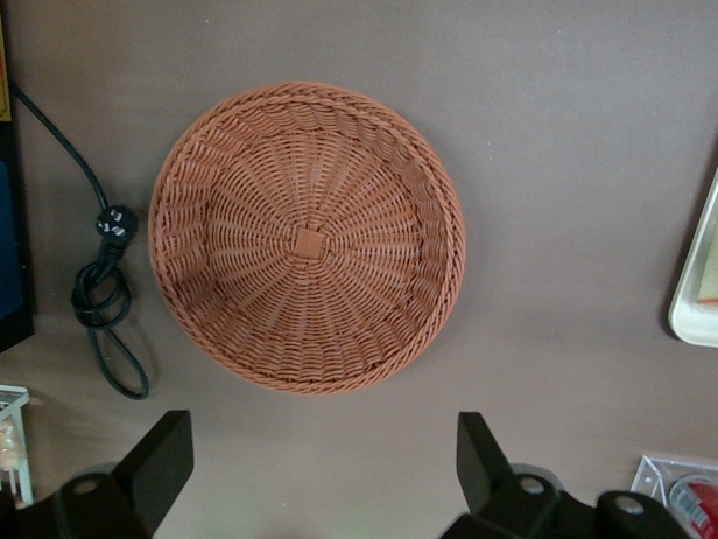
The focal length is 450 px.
Prompt: what is distance of the tray located at [694, 316] to the camera
Give it in inches.
Response: 18.2 inches

